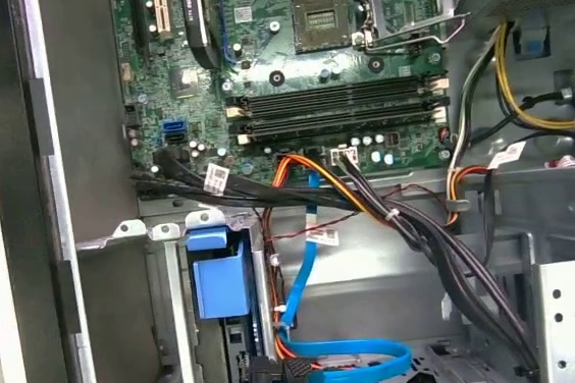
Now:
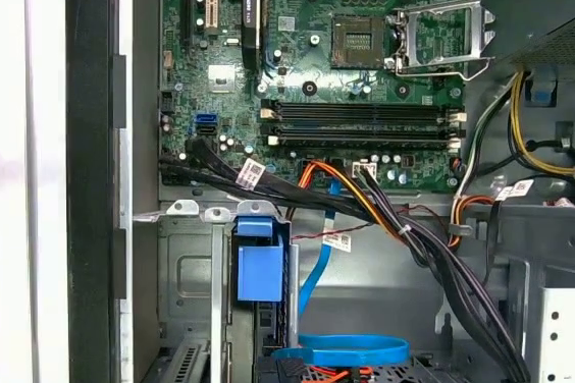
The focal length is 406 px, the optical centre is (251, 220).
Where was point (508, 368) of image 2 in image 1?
[518, 354]
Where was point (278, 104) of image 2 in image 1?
[245, 100]
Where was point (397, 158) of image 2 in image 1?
[379, 138]
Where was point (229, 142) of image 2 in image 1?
[200, 147]
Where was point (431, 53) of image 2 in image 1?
[402, 20]
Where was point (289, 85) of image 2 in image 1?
[254, 78]
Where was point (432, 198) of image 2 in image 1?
[427, 174]
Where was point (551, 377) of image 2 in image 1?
[561, 364]
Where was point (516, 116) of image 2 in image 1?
[503, 73]
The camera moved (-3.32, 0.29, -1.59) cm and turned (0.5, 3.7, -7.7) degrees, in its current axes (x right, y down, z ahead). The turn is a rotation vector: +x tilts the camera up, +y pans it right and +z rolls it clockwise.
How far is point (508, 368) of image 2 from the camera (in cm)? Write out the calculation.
Match in image 1: (518, 354)
Lens distortion: small
With the camera's turn undone = (518, 354) rotated by (-0.5, -3.7, 7.7) degrees = (463, 385)
Disparity in x = 463 − 508 = -45 px
Pixels from centre = 463 − 251 = 212 px
Depth = (focal length × move right − pixels from centre × move ahead) / disparity = (406 × (-3.32) − 212 × (-1.59)) / (-45) = (-1347.92 − (-337.08)) / (-45) = -1010.84 / (-45) = 22.5 cm
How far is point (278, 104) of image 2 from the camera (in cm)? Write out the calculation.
Match in image 1: (245, 100)
Lens distortion: small
With the camera's turn undone = (245, 100) rotated by (-0.5, -3.7, 7.7) degrees = (235, 102)
Disparity in x = 235 − 278 = -43 px
Pixels from centre = 235 − 251 = -16 px
Depth = (focal length × move right − pixels from centre × move ahead) / disparity = (406 × (-3.32) − (-16) × (-1.59)) / (-43) = (-1347.92 − 25.44) / (-43) = -1373.36 / (-43) = 31.9 cm
